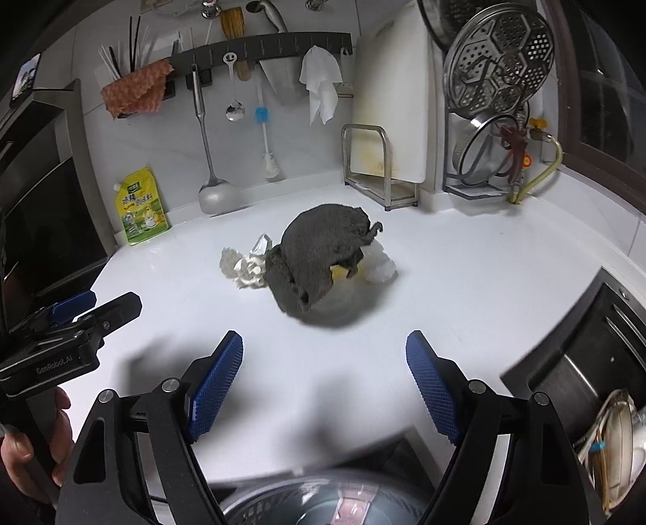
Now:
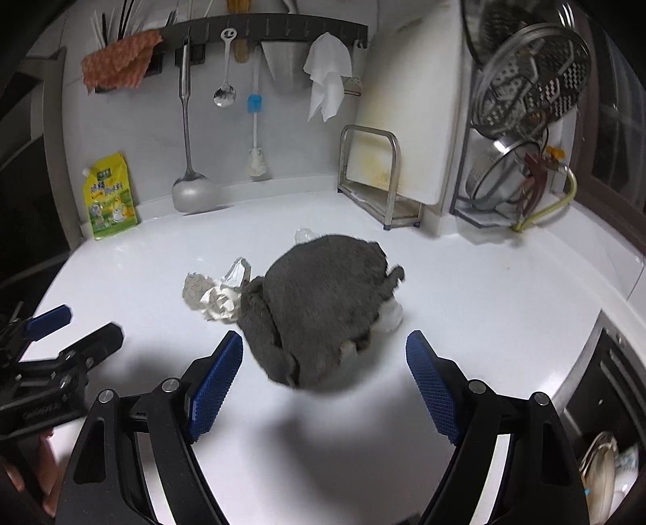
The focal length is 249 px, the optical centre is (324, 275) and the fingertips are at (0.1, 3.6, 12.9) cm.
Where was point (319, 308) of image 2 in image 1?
[316, 247]
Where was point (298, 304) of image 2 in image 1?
[304, 250]
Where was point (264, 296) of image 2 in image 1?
[282, 255]
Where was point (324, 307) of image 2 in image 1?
[319, 245]
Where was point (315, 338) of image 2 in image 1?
[316, 268]
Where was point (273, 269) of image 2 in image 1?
[286, 232]
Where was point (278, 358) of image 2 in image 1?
[293, 293]
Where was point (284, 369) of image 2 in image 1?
[297, 300]
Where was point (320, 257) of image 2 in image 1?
[317, 217]
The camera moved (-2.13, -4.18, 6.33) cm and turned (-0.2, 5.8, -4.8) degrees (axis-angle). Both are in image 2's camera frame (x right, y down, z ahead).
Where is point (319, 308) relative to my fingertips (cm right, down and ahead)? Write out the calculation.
Same point in image 1: (316, 247)
Lens distortion: small
Corrected for the turn = (316, 247) rotated by (0.2, -5.8, 4.8) degrees = (293, 244)
Disparity in y = 244 - 308 = -64 px
Pixels from centre = 244 - 275 = -31 px
Depth = (focal length · move down - pixels from centre · move ahead) / disparity = (249 · (-4.18) - (-31) · 6.33) / (-64) = (-1040.82 - (-196.23)) / (-64) = -844.59 / (-64) = 13.2 cm
Right of the camera = (x - centre x) · depth / focal length = (319 - 324) · 13.2 / 249 = -0.3 cm
Down from the camera = (y - centre y) · depth / focal length = (308 - 275) · 13.2 / 249 = 1.7 cm
From the fingertips = (right, down, depth) - fingertips = (-0.3, 1.7, 13.2) - (0.1, 3.6, 12.9) = (-0.4, -1.9, 0.3) cm
Between the fingers? maybe
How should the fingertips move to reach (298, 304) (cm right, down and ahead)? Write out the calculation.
Same point in image 1: (304, 250)
Lens distortion: small
Corrected for the turn = (304, 250) rotated by (0.2, -5.8, 4.8) degrees = (281, 246)
Disparity in y = 246 - 304 = -58 px
Pixels from centre = 246 - 275 = -29 px
Depth = (focal length · move down - pixels from centre · move ahead) / disparity = (249 · (-4.18) - (-29) · 6.33) / (-58) = (-1040.82 - (-183.57)) / (-58) = -857.25 / (-58) = 14.8 cm
Right of the camera = (x - centre x) · depth / focal length = (298 - 324) · 14.8 / 249 = -1.5 cm
Down from the camera = (y - centre y) · depth / focal length = (304 - 275) · 14.8 / 249 = 1.7 cm
From the fingertips = (right, down, depth) - fingertips = (-1.5, 1.7, 14.8) - (0.1, 3.6, 12.9) = (-1.6, -1.9, 1.9) cm
Between the fingers? no
